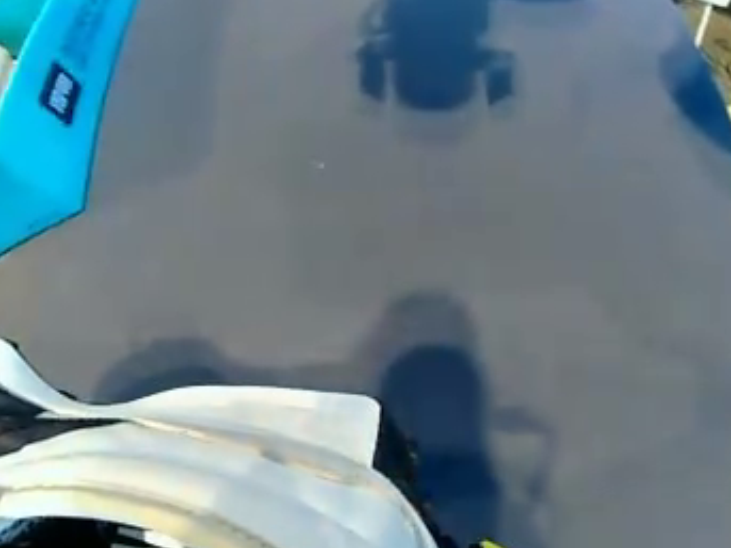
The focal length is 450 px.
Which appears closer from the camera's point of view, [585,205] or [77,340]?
[585,205]

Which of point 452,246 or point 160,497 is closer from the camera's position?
point 160,497

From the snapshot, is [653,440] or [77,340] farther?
[77,340]

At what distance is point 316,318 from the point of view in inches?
12.77

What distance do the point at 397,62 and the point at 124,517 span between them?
1.283 feet

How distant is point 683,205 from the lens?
31.1 centimetres

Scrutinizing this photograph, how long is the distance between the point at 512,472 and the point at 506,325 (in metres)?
0.105

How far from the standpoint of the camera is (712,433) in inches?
10.28

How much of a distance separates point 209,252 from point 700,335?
397 mm

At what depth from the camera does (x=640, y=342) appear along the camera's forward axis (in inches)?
11.37

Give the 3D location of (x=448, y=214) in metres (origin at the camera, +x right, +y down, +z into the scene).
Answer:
(0.060, -0.045, 0.332)

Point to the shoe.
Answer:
(195, 472)

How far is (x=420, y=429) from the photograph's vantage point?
0.968 feet

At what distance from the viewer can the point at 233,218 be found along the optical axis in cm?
35.5

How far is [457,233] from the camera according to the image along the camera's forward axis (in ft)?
1.073

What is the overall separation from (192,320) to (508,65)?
1.116 feet

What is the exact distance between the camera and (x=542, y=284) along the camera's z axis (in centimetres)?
30.9

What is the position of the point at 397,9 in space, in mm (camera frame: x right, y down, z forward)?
(18, -267, 395)
